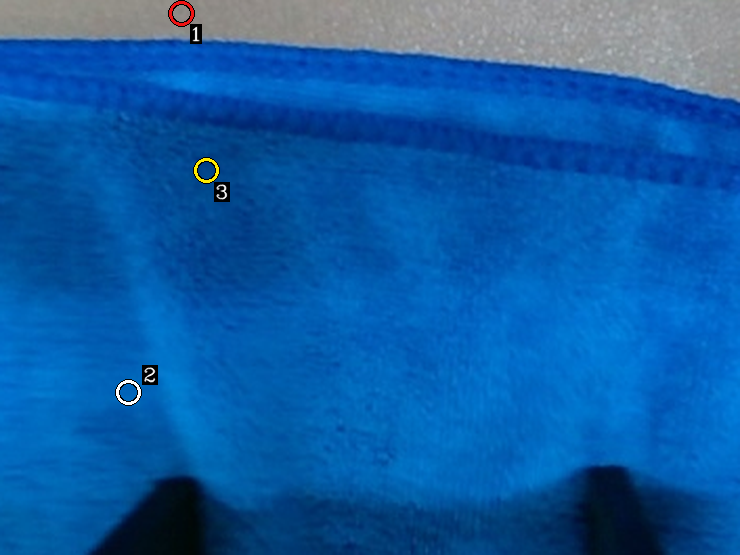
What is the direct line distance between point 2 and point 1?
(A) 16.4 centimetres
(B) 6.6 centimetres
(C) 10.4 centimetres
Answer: (B)
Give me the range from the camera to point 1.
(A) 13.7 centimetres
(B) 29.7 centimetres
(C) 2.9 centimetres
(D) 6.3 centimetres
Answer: (A)
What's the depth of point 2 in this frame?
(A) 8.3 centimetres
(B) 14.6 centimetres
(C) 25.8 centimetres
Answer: (B)
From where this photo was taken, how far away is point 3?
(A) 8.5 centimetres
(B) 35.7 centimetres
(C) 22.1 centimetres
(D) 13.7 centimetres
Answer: (D)
